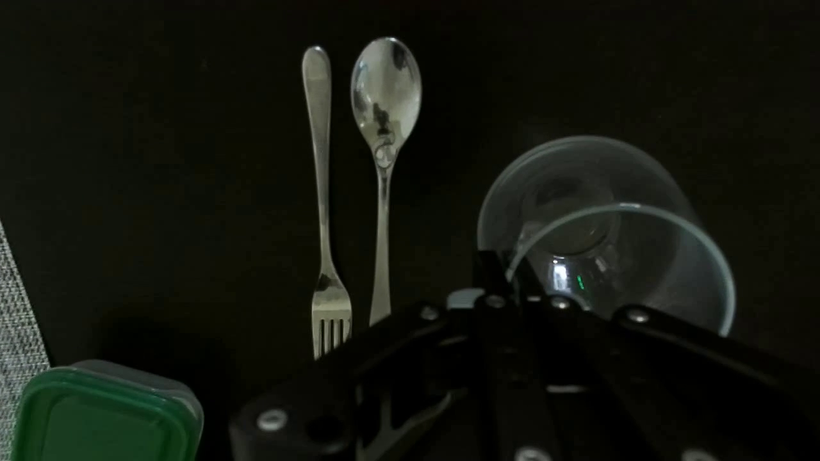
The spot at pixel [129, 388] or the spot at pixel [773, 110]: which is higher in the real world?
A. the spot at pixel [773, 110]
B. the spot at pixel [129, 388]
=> B
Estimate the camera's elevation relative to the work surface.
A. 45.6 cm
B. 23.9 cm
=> B
